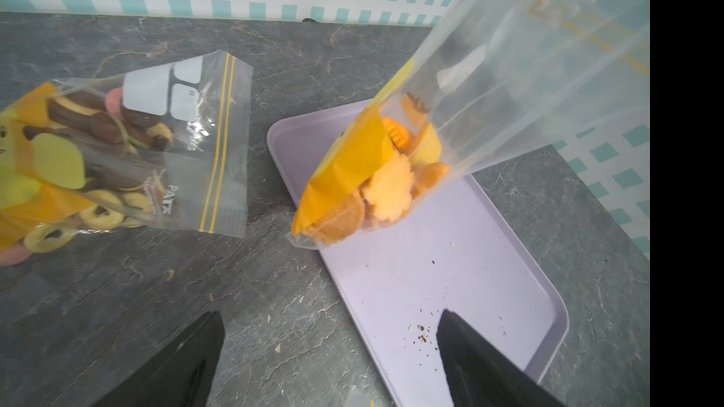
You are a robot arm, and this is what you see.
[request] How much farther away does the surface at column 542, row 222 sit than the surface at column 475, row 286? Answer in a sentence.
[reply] With the surface at column 475, row 286 set to zero depth, the surface at column 542, row 222 sits at 3.8 inches.
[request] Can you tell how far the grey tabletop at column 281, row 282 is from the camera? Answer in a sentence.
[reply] Along the camera's viewing axis, the grey tabletop at column 281, row 282 is 8.7 inches out.
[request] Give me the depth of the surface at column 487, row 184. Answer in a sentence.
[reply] Relative to the camera, the surface at column 487, row 184 sits at a depth of 14.7 inches.
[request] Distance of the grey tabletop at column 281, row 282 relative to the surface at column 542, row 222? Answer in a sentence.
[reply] The straight-line distance between the surface at column 542, row 222 and the grey tabletop at column 281, row 282 is 17.0 inches.
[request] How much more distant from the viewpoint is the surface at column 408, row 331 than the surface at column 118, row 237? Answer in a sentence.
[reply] The surface at column 408, row 331 is more remote from the camera than the surface at column 118, row 237 by 1.5 inches.
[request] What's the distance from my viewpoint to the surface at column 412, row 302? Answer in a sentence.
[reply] From the lens, the surface at column 412, row 302 is about 9.8 inches away.
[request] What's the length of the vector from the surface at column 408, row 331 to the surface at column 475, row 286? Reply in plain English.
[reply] Straight-line distance, the surface at column 408, row 331 to the surface at column 475, row 286: 4.4 inches.
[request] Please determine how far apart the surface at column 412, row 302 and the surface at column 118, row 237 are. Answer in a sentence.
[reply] The segment joining the surface at column 412, row 302 and the surface at column 118, row 237 has a length of 11.4 inches.
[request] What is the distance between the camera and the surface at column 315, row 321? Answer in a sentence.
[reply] The surface at column 315, row 321 sits 8.5 inches from the camera.
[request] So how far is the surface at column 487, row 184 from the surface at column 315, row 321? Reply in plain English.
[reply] Straight-line distance, the surface at column 487, row 184 to the surface at column 315, row 321: 13.4 inches.
